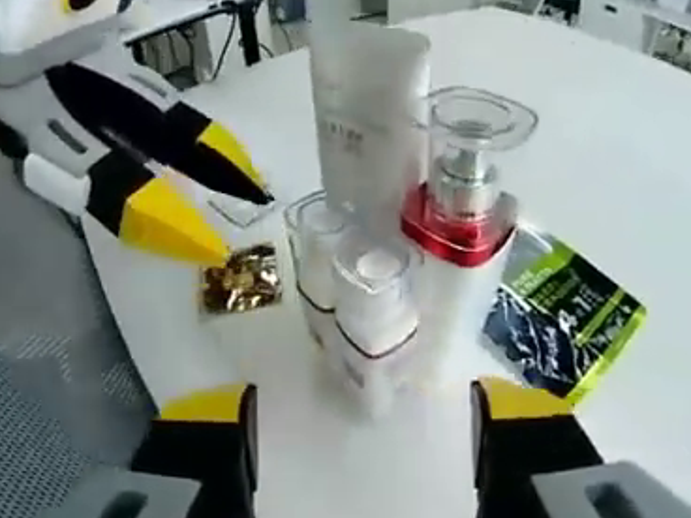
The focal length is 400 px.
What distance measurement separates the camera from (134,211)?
0.440 ft

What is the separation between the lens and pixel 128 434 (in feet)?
0.686

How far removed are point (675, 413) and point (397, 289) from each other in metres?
0.221

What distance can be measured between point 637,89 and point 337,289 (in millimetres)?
706

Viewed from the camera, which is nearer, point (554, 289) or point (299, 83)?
point (554, 289)

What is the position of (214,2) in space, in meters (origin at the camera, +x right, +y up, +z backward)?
(-0.216, 0.399, -0.511)

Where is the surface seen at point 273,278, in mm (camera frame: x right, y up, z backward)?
(-53, -15, -287)

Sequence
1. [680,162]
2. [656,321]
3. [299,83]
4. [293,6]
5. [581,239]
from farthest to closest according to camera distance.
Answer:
[293,6] → [299,83] → [680,162] → [581,239] → [656,321]

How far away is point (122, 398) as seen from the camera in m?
0.228

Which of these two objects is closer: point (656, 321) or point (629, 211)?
point (656, 321)

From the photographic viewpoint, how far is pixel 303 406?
22.0 centimetres

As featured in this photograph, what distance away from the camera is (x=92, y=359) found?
24.6 cm

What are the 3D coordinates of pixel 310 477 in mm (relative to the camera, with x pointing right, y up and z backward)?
(-20, -118, -190)

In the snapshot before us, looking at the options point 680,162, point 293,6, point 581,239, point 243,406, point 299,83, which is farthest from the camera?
point 293,6

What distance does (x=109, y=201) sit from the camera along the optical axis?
13.2 cm

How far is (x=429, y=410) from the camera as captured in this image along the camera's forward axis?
0.697 feet

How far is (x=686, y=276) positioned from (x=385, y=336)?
29.2 centimetres

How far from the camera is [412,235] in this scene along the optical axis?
14.2 centimetres

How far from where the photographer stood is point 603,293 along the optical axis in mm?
249

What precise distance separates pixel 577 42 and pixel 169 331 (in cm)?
96.1

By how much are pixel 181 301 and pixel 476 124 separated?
0.798ft

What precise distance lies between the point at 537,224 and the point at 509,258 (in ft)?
0.179

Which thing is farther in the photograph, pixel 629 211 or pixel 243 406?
pixel 629 211
